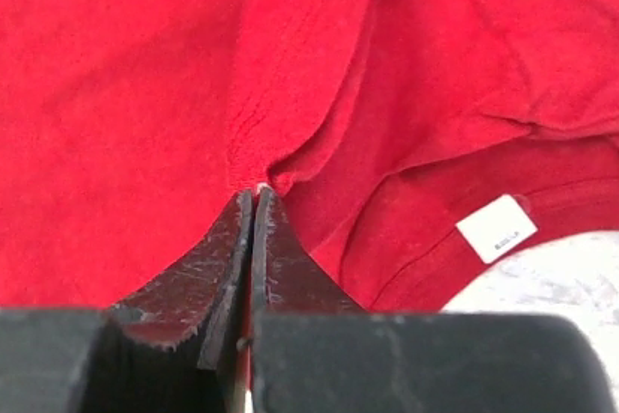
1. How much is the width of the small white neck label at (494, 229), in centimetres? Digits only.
2.6
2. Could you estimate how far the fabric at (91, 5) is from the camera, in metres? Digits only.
0.270
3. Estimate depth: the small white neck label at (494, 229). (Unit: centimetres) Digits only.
25.5
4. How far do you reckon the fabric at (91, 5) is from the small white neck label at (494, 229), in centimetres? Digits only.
20.7
